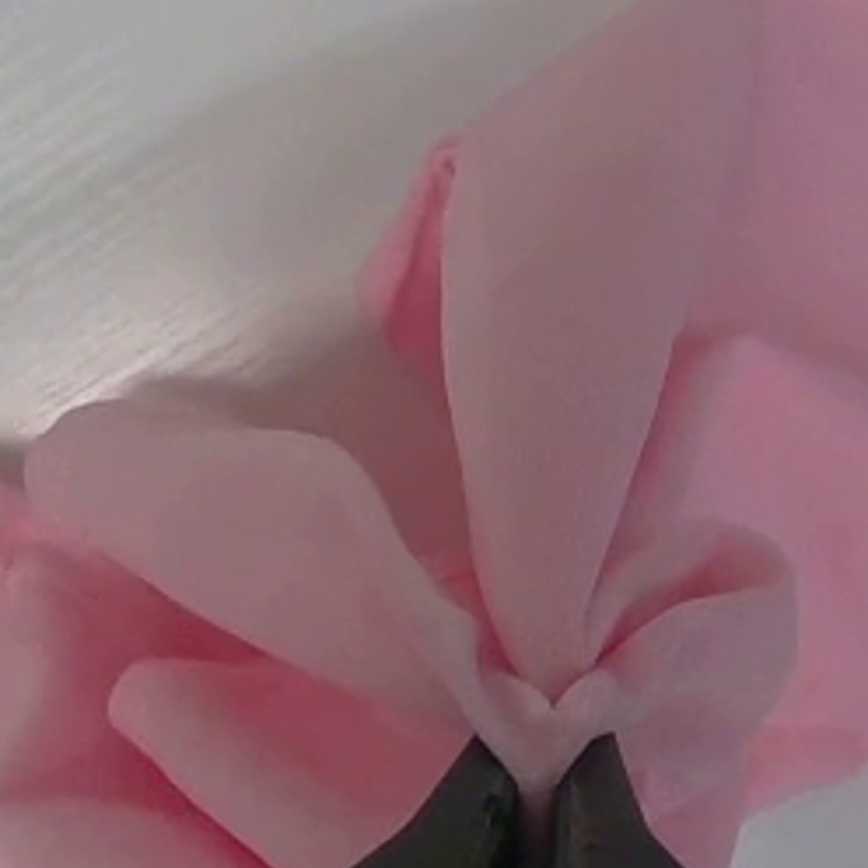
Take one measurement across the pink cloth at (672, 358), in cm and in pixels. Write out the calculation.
True size ≈ 18.0 cm
Endpoints: (600, 38), (772, 796)
Size in pixels = sqrt((772 - 600)^2 + (796 - 38)^2) = 777 px
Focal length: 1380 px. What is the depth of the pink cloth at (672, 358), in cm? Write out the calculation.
Depth = focal length * true size / size in pixels = 1380 * 18.0 / 777 = 32.0 cm
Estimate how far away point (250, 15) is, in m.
0.291
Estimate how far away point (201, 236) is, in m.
0.296
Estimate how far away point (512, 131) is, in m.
0.292
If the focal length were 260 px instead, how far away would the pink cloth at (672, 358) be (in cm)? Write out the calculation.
Depth = focal length * true size / size in pixels = 260 * 18.0 / 777 = 6.0 cm
